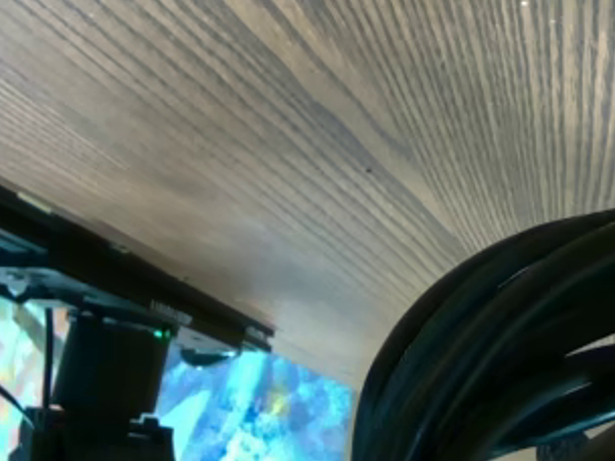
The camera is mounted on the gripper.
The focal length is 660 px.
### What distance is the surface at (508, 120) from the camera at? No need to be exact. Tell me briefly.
The camera is 19 centimetres from the surface at (508, 120).

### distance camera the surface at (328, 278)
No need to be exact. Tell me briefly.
Around 38 centimetres.

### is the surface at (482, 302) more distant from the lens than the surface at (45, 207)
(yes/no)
no

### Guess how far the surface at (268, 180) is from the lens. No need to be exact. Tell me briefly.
I'd say 27 centimetres.

